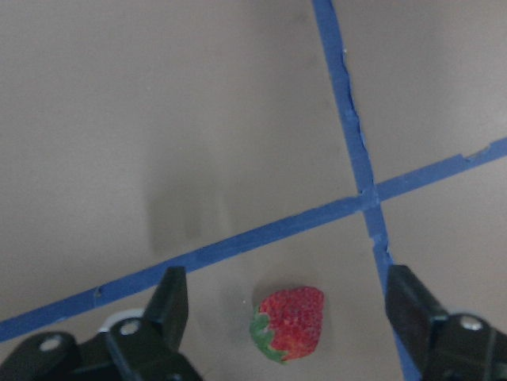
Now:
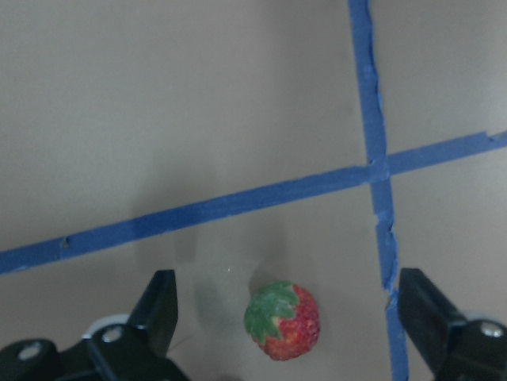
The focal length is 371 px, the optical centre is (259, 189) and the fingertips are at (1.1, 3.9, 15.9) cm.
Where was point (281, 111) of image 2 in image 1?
[277, 157]
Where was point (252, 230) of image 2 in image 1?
[261, 263]
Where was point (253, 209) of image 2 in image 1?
[260, 245]
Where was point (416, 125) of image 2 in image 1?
[398, 156]
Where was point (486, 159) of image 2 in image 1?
[466, 178]
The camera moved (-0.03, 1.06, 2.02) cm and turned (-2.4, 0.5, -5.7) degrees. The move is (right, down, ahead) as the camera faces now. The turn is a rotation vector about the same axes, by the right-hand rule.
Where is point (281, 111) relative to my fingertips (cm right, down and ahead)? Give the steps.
Match in image 1: (277, 157)
Lens distortion: small
With the camera's turn undone = (277, 157) rotated by (2.4, -0.5, 5.7) degrees = (278, 143)
Parallax in y = 143 - 111 = 32 px
Pixels from centre = 143 - 189 = -46 px
Depth = (focal length · move down - pixels from centre · move ahead) / parallax = (371 · 1.06 - (-46) · 2.02) / 32 = (393.26 - (-92.92)) / 32 = 486.18 / 32 = 15.2 cm
Right of the camera = (x - centre x) · depth / focal length = (281 - 259) · 15.2 / 371 = 0.9 cm
Down from the camera = (y - centre y) · depth / focal length = (111 - 189) · 15.2 / 371 = -3.2 cm
Offset = (right, down, depth) - fingertips = (0.9, -3.2, 15.2) - (1.1, 3.9, 15.9) = (-0.2, -7.1, -0.7) cm
Between the fingers? no
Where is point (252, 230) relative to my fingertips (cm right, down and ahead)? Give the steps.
Match in image 1: (261, 263)
Lens distortion: small
With the camera's turn undone = (261, 263) rotated by (2.4, -0.5, 5.7) degrees = (251, 247)
Parallax in y = 247 - 230 = 17 px
Pixels from centre = 247 - 189 = 58 px
Depth = (focal length · move down - pixels from centre · move ahead) / parallax = (371 · 1.06 - 58 · 2.02) / 17 = (393.26 - 117.16) / 17 = 276.1 / 17 = 16.2 cm
Right of the camera = (x - centre x) · depth / focal length = (252 - 259) · 16.2 / 371 = -0.3 cm
Down from the camera = (y - centre y) · depth / focal length = (230 - 189) · 16.2 / 371 = 1.8 cm
Offset = (right, down, depth) - fingertips = (-0.3, 1.8, 16.2) - (1.1, 3.9, 15.9) = (-1.4, -2.1, 0.3) cm
Between the fingers? no
